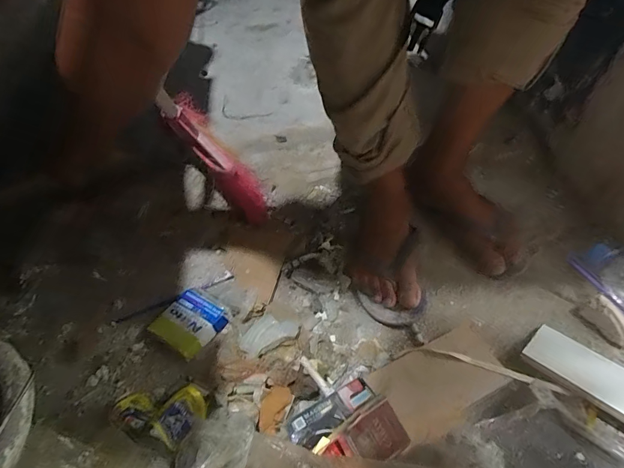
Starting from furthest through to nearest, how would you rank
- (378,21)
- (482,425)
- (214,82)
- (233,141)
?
(214,82) > (233,141) > (378,21) > (482,425)

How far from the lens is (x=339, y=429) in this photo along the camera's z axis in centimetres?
34.9

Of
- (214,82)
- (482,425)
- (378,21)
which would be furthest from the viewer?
(214,82)

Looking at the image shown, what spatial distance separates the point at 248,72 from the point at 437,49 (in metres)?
0.70

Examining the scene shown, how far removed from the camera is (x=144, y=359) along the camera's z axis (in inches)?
19.17

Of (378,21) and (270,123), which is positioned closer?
(378,21)

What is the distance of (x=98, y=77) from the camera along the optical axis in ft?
1.09

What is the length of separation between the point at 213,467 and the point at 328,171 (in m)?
0.51

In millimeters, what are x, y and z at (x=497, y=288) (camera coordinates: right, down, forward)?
(268, 79, 530)

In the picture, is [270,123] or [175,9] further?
[270,123]

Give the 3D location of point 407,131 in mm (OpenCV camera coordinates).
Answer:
(133, -142, 511)

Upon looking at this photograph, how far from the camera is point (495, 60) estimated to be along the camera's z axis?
0.46m

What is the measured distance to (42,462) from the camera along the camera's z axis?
29.0 cm

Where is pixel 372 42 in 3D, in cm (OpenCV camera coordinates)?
(6.9, -21.7, 41.7)

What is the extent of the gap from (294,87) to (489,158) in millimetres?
520

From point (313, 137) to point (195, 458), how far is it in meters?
0.60

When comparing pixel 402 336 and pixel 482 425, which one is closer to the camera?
pixel 482 425

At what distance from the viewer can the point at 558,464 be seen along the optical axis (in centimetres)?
36.4

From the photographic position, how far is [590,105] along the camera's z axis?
1.859ft

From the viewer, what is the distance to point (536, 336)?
45.5cm

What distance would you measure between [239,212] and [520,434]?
51.8 cm

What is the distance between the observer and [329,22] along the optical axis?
0.39 metres

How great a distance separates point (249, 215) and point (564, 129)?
566 mm
